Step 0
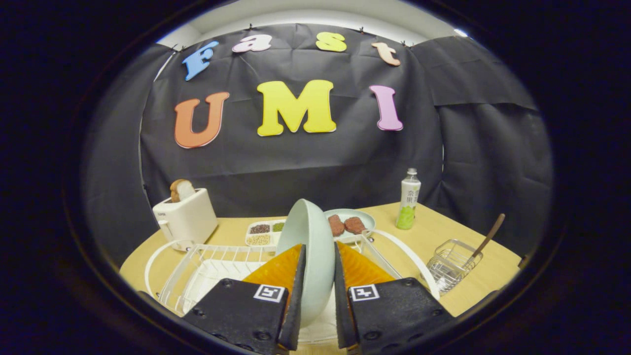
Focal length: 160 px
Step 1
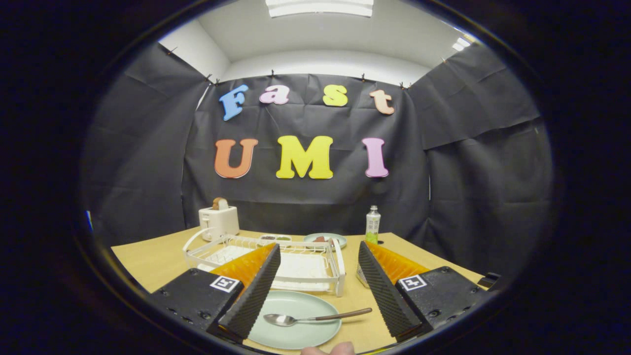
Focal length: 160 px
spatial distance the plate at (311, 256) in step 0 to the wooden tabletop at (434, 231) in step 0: 20 inches
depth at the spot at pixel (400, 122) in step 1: 41 inches
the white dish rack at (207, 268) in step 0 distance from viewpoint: 10 inches
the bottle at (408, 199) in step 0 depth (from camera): 16 inches
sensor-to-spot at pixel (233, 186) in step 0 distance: 25 inches
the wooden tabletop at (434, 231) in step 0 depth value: 16 inches
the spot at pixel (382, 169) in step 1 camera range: 39 inches
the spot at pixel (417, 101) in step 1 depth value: 39 inches
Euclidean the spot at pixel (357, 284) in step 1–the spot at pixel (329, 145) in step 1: 35 inches
